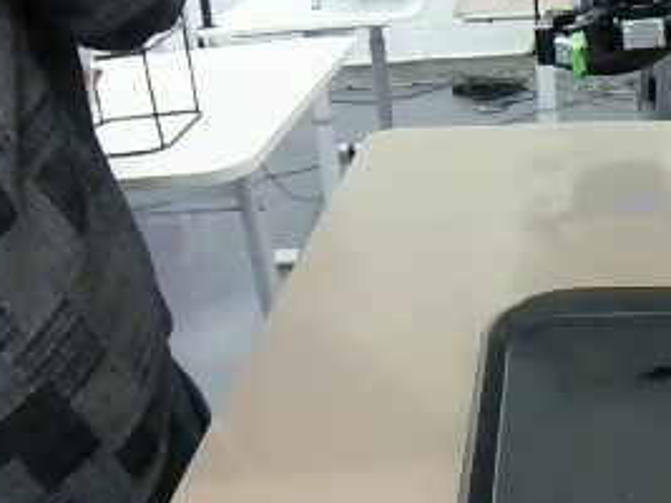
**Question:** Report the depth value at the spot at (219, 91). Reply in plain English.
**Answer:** Roughly 115.7 centimeters from the viewpoint.

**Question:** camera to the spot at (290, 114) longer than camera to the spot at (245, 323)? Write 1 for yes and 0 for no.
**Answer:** 0

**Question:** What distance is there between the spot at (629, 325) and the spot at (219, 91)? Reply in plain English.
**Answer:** I get 74.3 centimeters.

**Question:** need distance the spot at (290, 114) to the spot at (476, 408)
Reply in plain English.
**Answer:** That's roughly 63.4 centimeters.

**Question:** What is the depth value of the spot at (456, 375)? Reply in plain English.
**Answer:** It's roughly 52.4 centimeters from the lens.

